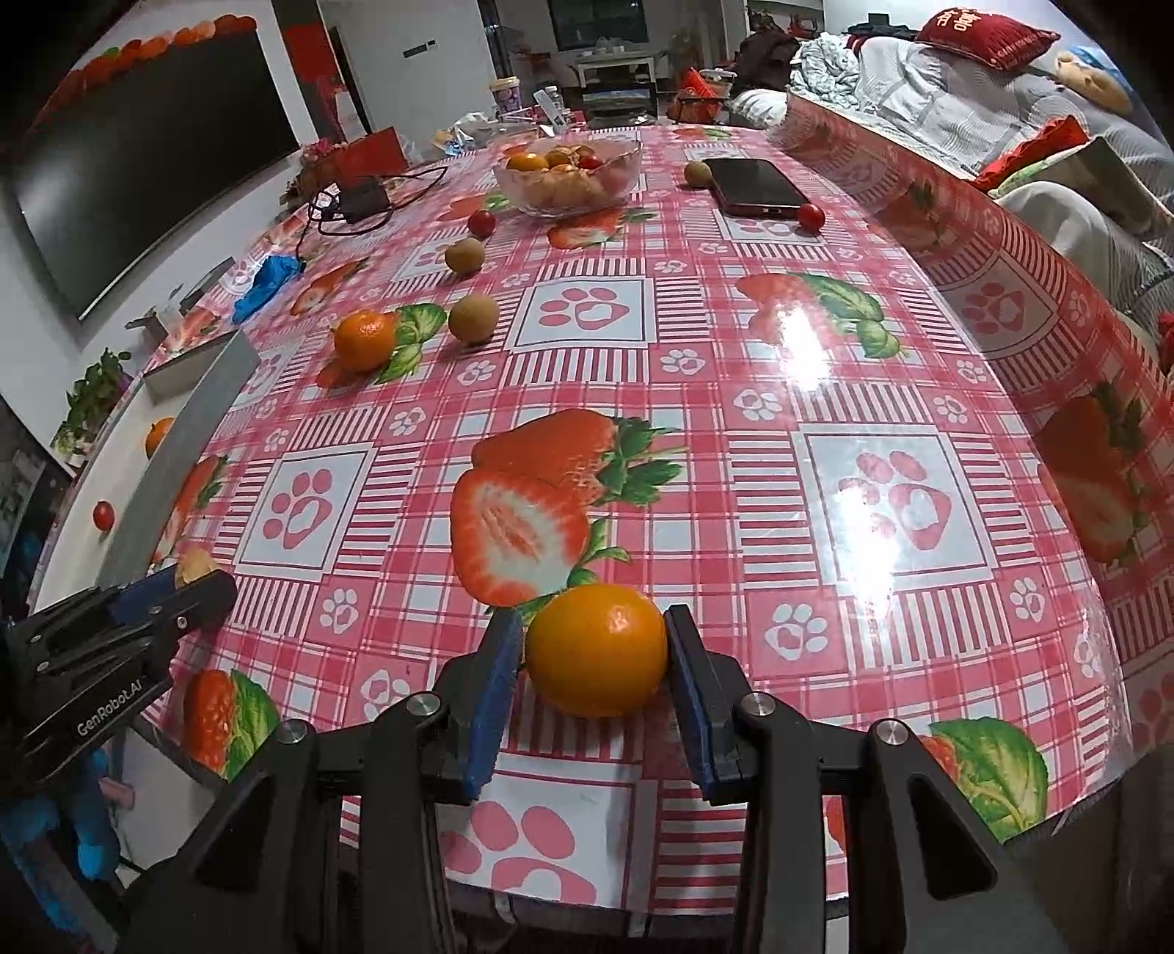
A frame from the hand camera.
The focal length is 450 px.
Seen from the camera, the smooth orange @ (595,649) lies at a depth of 96mm.
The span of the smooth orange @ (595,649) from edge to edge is 34mm.
